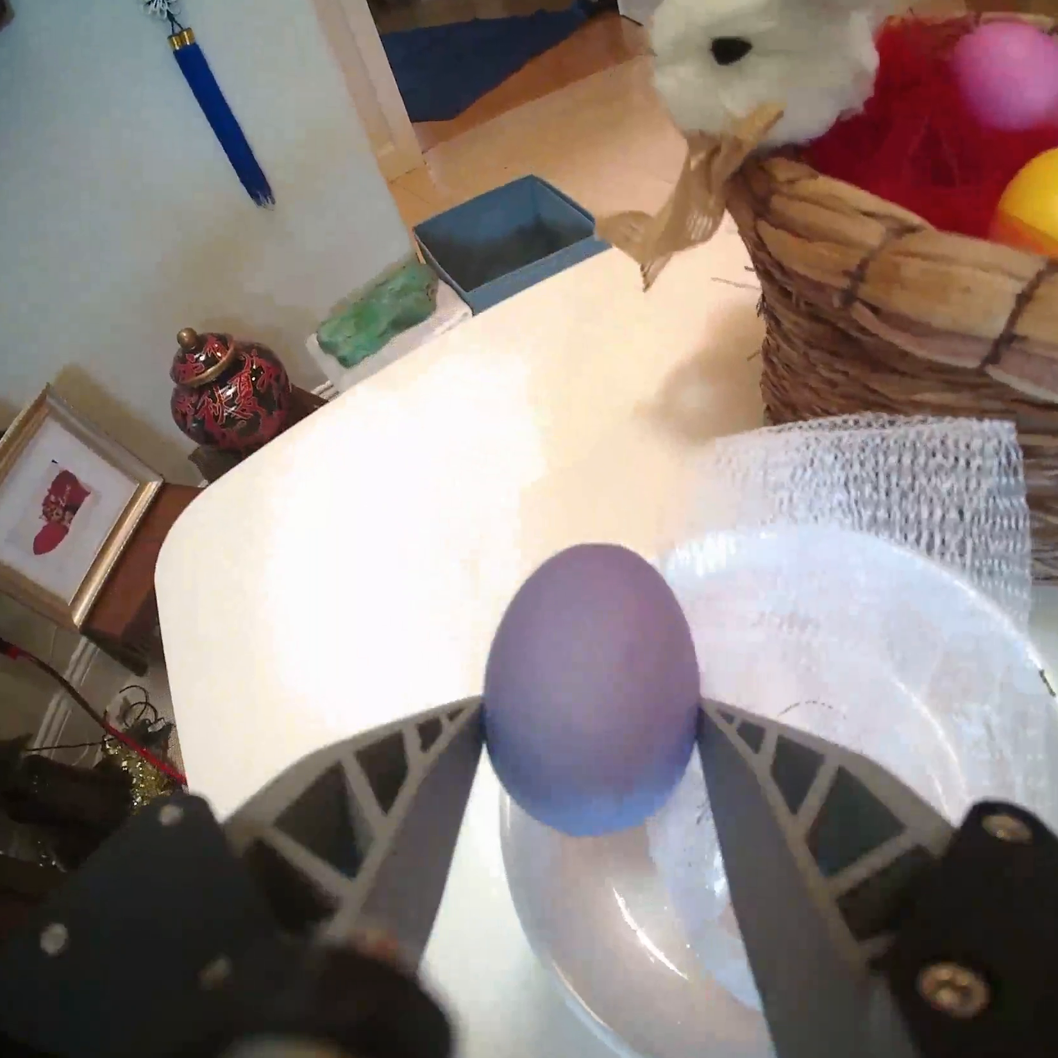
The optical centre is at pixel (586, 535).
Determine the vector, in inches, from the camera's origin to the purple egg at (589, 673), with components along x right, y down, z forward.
(0.0, 1.0, 4.5)
